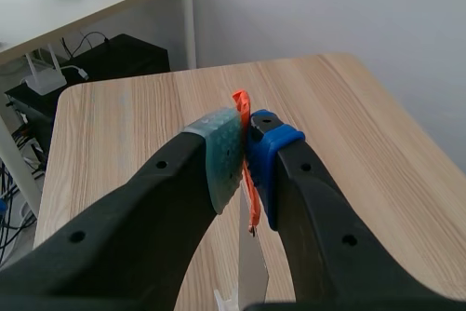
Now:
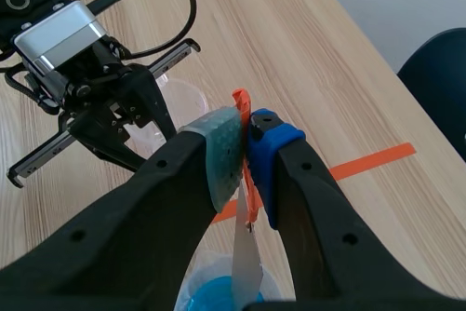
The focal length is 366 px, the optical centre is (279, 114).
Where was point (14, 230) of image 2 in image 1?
out of view
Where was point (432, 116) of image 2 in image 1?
out of view
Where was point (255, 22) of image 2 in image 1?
[346, 182]
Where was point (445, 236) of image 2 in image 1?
out of view
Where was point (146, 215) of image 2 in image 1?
on the gripper
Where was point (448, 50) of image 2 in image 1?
out of view
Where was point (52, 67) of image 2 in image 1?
out of view
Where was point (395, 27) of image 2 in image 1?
out of view
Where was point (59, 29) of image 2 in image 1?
out of view
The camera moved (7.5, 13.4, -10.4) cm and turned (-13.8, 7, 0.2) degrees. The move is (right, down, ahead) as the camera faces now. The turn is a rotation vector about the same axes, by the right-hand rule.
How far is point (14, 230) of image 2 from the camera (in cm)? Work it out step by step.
Same point in image 1: out of view, so can't triangulate
Depth ≈ 39.3 cm
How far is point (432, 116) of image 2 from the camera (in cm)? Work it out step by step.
Same point in image 1: out of view, so can't triangulate
Depth ≈ 69.0 cm
